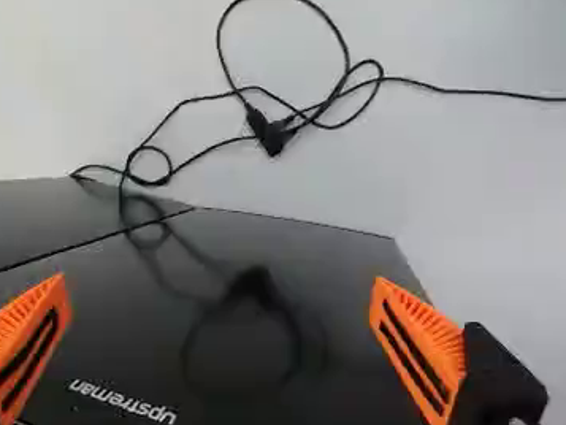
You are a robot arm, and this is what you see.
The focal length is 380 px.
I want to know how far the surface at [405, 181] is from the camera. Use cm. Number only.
91.5
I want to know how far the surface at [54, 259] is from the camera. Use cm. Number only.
41.4
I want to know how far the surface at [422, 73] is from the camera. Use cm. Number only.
87.9
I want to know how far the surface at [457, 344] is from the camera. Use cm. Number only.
14.3
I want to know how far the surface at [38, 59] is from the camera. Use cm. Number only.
99.6
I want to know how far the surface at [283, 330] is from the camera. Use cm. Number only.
33.2
